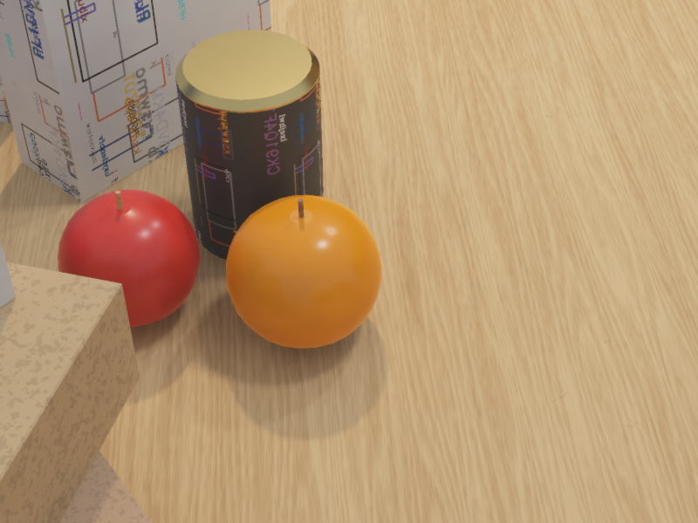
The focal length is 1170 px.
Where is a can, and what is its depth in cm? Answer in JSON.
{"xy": [248, 128], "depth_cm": 58.0}
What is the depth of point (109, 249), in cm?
56.8
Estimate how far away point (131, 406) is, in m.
0.572
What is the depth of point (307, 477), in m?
0.539
